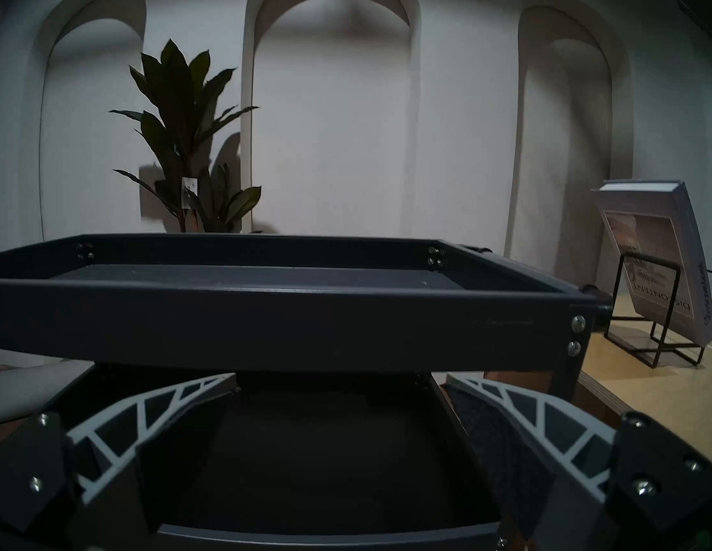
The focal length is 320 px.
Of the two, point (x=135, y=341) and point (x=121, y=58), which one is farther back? Point (x=121, y=58).
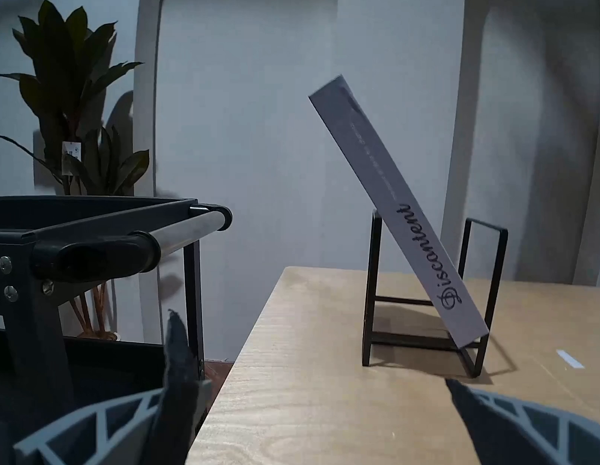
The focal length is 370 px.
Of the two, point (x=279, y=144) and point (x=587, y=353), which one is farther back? Point (x=279, y=144).
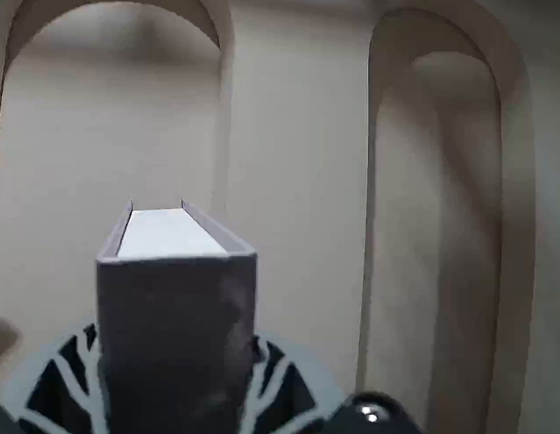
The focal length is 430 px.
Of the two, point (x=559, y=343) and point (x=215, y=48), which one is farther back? Point (x=559, y=343).
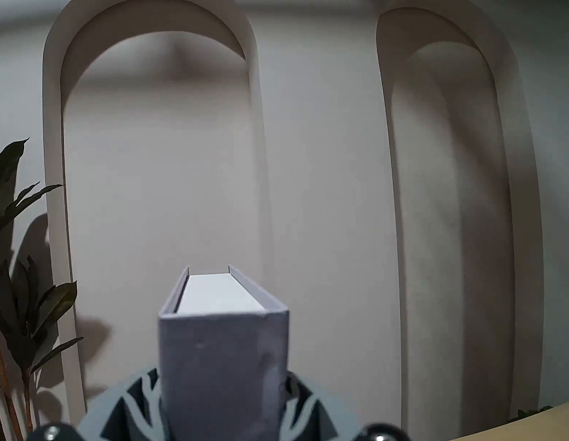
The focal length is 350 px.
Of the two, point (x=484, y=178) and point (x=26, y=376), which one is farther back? Point (x=484, y=178).
